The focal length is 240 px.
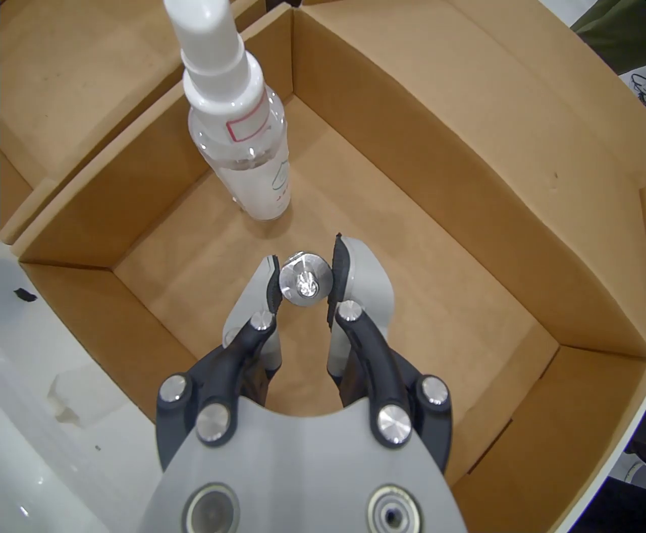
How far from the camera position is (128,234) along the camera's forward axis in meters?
0.17

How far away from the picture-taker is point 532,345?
186 mm

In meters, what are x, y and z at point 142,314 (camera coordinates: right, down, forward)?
(-0.121, 0.042, 0.166)

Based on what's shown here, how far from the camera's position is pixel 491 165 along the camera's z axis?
0.13 m

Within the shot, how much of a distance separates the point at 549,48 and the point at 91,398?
52.1 cm

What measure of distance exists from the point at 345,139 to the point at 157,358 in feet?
0.68

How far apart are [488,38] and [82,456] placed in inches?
20.23

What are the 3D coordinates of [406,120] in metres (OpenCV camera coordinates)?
(0.058, -0.084, 0.148)

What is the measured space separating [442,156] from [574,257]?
3.87 inches

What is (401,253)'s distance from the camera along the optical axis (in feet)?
0.63

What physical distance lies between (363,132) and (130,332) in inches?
8.16

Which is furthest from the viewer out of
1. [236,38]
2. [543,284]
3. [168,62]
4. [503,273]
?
[503,273]

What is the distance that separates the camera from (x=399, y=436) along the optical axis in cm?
5.3

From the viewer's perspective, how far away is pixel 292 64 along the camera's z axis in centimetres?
17.5

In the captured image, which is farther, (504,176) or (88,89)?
(88,89)

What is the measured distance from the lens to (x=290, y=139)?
197 millimetres

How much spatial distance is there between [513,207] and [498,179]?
20 mm

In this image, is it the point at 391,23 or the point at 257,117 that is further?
the point at 391,23

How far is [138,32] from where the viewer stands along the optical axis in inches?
7.93

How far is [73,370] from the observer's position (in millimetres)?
174

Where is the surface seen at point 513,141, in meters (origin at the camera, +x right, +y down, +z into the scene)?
(0.131, -0.074, 0.149)

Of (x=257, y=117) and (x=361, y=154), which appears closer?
(x=257, y=117)

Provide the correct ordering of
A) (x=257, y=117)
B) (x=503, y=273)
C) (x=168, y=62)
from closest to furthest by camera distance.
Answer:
(x=257, y=117) < (x=168, y=62) < (x=503, y=273)
